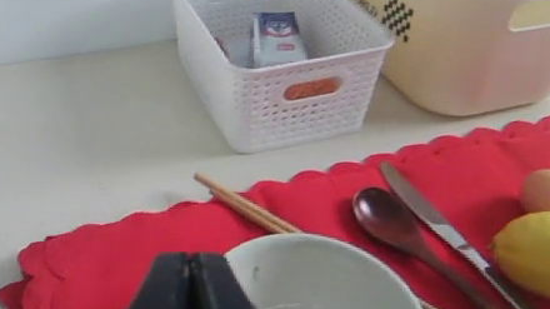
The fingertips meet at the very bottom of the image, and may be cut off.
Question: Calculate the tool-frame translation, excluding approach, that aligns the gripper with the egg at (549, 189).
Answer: In gripper coordinates, pointing the fingers straight at the egg at (549, 189) calls for a shift of 25.5 cm to the right and 12.0 cm down.

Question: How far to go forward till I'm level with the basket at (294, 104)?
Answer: That'd be 39.0 cm.

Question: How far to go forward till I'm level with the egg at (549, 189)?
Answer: That'd be 29.9 cm.

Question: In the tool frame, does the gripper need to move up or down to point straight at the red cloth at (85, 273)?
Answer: In the gripper's own frame, pointing straight at the red cloth at (85, 273) requires the gripper to move down.

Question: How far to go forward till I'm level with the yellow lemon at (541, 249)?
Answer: That'd be 23.7 cm.

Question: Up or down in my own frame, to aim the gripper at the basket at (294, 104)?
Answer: In the gripper frame, pointing straight at the basket at (294, 104) requires the gripper to move down.

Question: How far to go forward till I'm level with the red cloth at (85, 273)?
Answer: That'd be 26.1 cm.

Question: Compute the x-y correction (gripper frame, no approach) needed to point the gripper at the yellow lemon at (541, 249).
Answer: The gripper should go 21.9 cm to the right and 13.2 cm down.

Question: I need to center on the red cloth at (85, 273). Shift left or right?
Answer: Left for the red cloth at (85, 273).

